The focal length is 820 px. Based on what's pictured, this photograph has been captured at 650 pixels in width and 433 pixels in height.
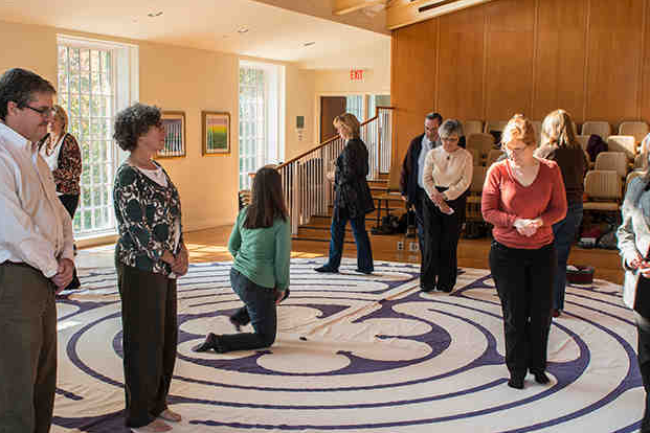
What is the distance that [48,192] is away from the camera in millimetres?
3205

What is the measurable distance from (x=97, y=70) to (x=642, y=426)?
29.1 ft

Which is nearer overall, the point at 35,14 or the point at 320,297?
the point at 320,297

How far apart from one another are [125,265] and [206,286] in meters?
3.99

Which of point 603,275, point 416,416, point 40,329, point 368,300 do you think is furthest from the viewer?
point 603,275

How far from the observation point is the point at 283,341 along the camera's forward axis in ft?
18.8

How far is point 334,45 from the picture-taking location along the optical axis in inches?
577

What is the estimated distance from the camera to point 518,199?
4589 millimetres

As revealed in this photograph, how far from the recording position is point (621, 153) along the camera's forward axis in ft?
38.3

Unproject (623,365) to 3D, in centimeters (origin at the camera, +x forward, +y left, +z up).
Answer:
(527, -189, -95)

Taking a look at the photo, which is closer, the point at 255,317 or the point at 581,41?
the point at 255,317

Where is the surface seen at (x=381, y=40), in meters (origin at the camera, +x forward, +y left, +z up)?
(15.25, -1.04, 3.27)

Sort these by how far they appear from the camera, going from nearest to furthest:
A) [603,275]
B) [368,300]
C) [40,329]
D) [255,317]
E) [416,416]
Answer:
[40,329], [416,416], [255,317], [368,300], [603,275]

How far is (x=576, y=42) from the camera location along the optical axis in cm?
1352

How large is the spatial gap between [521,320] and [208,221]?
29.5 feet

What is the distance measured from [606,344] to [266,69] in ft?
34.7

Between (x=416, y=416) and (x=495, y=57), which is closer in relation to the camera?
(x=416, y=416)

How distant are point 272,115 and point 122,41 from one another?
4.89 metres

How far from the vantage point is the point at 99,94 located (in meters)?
10.9

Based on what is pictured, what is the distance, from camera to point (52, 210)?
322 centimetres

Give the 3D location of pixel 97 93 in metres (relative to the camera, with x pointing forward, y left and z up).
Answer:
(10.91, 3.05, 1.65)

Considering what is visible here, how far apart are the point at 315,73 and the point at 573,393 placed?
12.4 m

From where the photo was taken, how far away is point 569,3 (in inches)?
532
